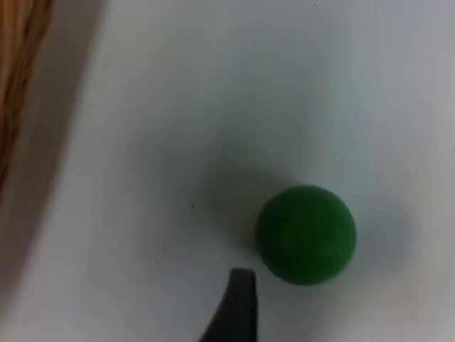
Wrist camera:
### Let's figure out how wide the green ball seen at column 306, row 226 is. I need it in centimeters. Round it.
Approx. 4 centimeters.

